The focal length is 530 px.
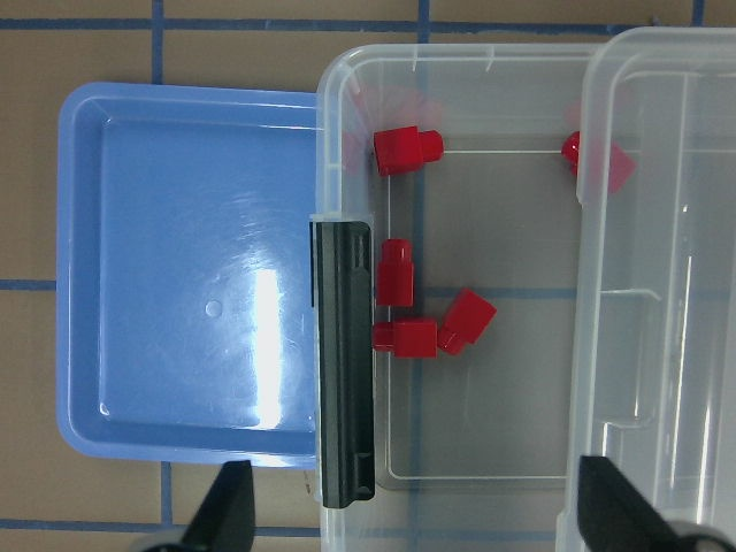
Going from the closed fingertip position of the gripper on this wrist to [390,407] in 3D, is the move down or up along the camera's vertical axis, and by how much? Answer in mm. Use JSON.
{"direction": "down", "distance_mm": 63}

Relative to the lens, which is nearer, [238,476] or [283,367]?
[238,476]

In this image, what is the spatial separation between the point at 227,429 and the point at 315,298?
24.5 centimetres

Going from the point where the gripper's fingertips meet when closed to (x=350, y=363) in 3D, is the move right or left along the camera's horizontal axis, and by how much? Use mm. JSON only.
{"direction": "left", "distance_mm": 25}

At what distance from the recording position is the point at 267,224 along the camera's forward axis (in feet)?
1.59

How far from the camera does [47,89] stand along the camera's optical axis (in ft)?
1.57

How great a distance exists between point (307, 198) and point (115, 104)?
18.1cm

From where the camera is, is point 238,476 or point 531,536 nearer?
point 238,476

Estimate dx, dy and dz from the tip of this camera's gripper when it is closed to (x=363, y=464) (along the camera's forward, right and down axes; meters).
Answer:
(0.167, -0.017, 0.057)

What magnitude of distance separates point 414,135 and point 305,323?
0.636ft

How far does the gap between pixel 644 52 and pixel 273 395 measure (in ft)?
1.29

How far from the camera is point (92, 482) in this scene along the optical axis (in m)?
0.51

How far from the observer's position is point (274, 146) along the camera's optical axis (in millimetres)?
479

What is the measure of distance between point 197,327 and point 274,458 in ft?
0.45

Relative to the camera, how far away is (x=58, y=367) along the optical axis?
1.543 ft

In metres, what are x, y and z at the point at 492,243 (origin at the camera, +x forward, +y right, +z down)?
(0.483, 0.110, -0.032)

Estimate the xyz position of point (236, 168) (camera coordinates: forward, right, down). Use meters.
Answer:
(0.481, -0.122, -0.099)

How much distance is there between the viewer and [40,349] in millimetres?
499

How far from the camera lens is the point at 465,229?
48.2cm

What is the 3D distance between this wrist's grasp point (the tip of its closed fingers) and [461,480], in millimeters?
373

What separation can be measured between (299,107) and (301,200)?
81mm

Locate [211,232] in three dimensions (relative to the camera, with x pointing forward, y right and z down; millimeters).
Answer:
(486, -146, -41)

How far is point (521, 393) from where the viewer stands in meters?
0.49

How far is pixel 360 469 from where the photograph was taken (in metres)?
0.33
